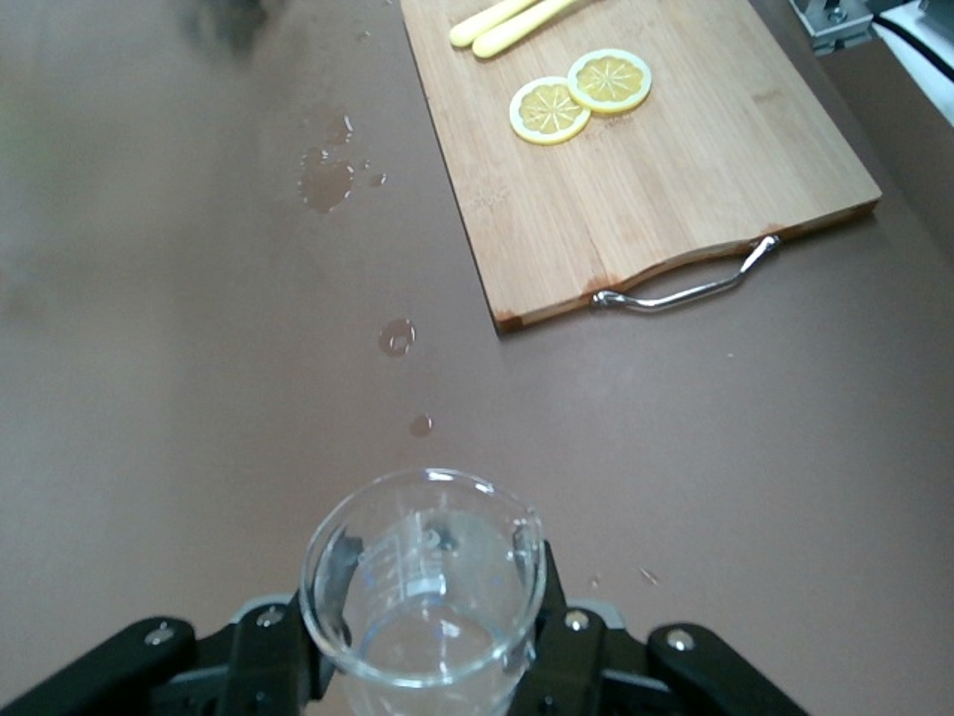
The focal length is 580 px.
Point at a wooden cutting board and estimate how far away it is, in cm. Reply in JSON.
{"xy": [731, 157], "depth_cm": 36.2}
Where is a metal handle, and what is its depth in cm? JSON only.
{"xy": [604, 299], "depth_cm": 35.1}
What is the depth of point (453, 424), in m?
0.353
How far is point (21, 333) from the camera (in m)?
0.461
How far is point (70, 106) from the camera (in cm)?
56.4
